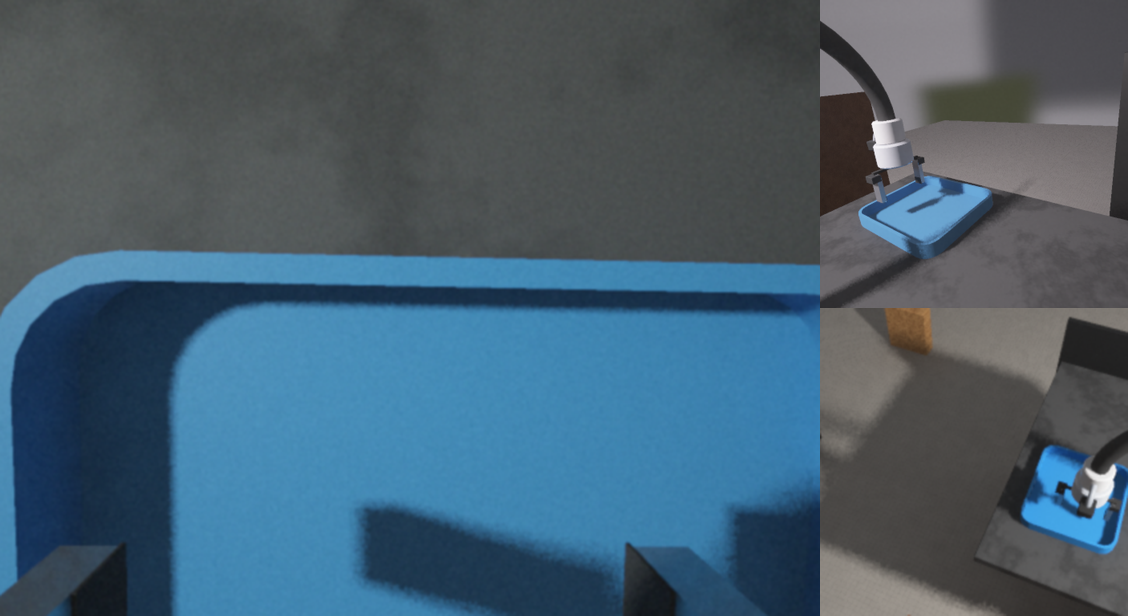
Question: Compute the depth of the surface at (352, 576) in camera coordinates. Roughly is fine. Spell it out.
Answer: Six inches

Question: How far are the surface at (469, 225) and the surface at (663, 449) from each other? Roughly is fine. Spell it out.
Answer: Four inches

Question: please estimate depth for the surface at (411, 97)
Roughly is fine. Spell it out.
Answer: Six inches

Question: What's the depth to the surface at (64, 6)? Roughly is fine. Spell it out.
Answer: Six inches

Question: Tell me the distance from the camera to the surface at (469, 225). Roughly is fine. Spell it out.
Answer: Six inches

